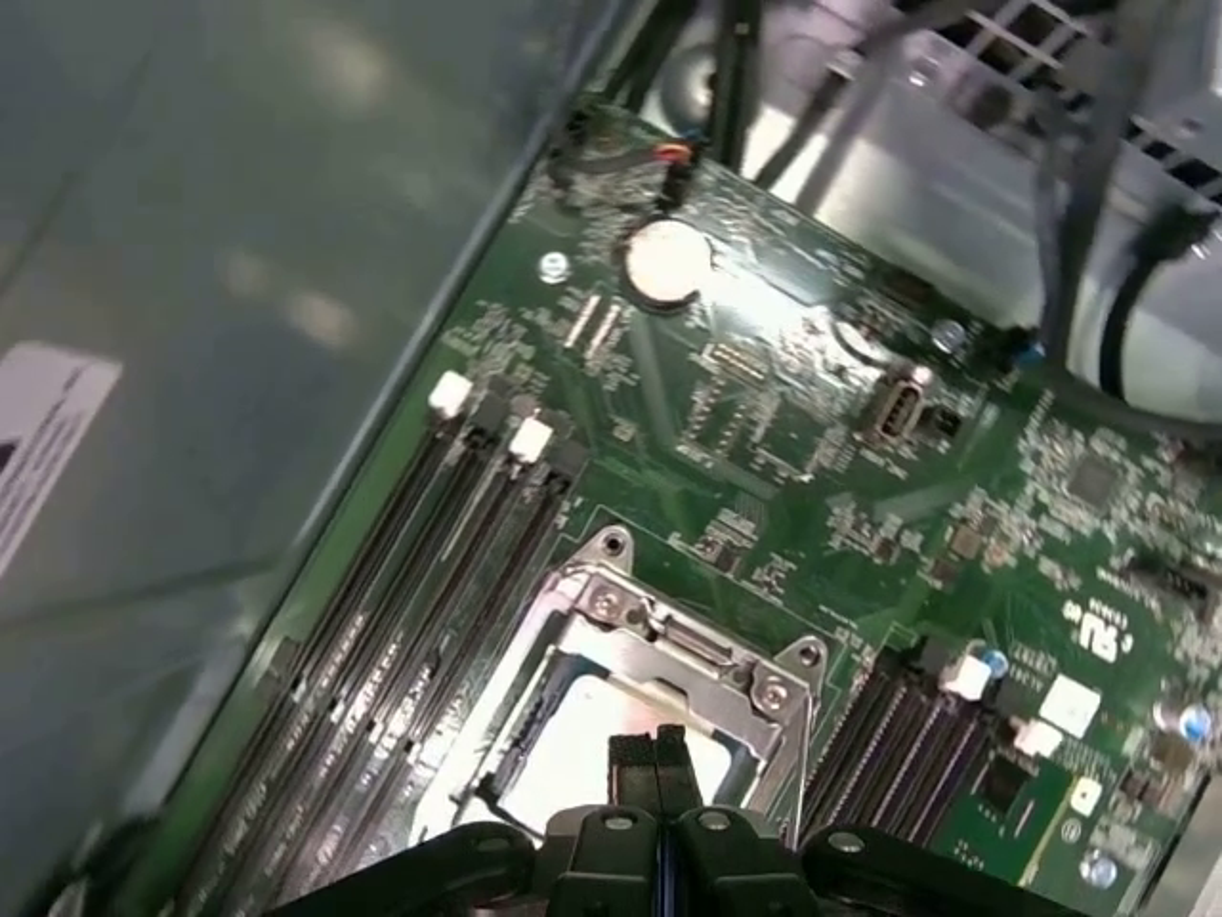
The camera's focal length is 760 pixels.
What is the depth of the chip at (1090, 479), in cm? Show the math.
Actual span ≈ 1.2 cm
Edge pixels: (1073, 471), (1114, 491)
Span in the image = √((1114 − 1073)² + (491 − 471)²) = 46 px
Distance from the camera = focal length × actual span / span in the image = 760 × 1.2 / 46 = 19.8 cm
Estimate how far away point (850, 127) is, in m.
0.207
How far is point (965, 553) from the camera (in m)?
0.188
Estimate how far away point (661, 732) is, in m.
0.153
